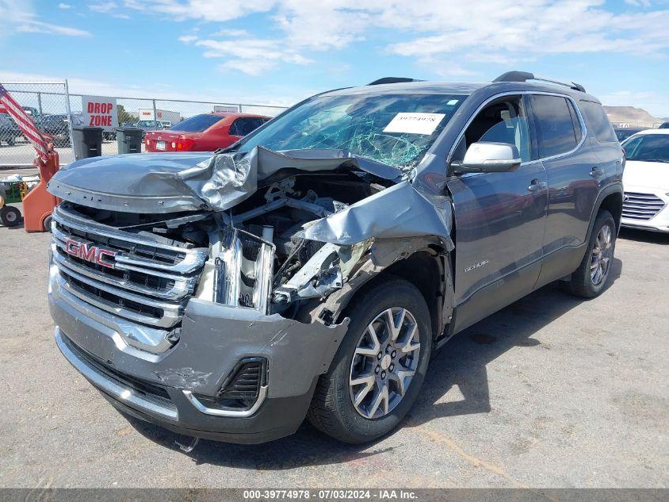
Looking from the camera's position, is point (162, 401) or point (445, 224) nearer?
point (162, 401)

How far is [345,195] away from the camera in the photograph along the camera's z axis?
3.00m

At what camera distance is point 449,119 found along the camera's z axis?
11.1 ft

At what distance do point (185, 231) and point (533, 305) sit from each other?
3879 millimetres

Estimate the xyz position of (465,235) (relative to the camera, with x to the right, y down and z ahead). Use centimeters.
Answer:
(78, -9, 321)

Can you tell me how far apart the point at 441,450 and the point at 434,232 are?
1.16 m

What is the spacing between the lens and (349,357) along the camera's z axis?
262 cm

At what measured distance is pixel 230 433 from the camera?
2.41 m

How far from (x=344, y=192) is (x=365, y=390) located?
3.51ft

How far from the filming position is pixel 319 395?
2.60 metres

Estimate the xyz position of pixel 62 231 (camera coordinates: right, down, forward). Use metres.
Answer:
(-1.52, -0.11, 3.04)

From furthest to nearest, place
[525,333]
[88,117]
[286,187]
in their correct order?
1. [88,117]
2. [525,333]
3. [286,187]

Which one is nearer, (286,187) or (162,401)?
(162,401)

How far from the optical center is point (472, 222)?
3260 millimetres

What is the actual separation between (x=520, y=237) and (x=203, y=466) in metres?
2.51

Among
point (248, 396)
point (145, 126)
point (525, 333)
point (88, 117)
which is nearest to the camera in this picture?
point (248, 396)

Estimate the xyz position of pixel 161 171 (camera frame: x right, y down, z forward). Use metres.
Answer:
(-0.84, -0.39, 2.65)

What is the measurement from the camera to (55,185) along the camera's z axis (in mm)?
3017

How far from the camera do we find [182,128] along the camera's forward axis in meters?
12.7

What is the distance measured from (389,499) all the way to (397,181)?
158 centimetres

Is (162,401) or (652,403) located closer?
(162,401)

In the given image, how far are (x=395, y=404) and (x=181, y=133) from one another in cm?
1049

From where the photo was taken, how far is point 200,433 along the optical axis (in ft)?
7.96
